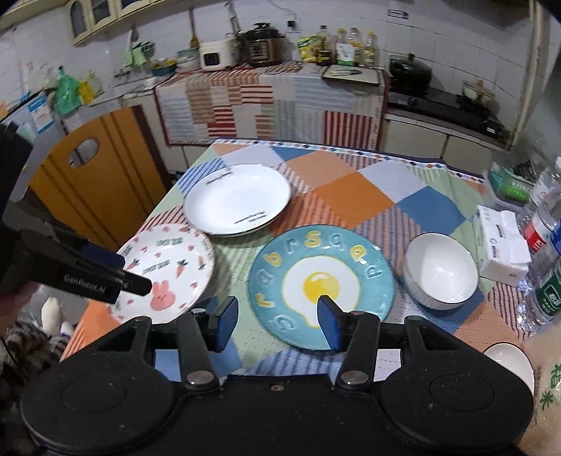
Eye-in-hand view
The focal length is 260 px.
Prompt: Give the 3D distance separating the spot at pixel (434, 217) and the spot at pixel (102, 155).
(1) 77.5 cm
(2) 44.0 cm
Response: (1)

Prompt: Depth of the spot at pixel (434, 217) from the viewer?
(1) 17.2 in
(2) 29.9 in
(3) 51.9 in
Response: (1)

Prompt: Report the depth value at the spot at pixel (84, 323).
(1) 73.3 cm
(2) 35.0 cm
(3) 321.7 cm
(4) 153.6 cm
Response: (2)

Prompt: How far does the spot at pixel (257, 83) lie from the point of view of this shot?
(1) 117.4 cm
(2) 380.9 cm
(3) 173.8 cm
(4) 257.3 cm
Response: (1)

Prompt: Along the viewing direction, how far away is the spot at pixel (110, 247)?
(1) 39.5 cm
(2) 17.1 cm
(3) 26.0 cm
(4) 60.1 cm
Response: (4)

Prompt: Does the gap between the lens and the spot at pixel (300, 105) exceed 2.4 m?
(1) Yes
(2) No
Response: (2)

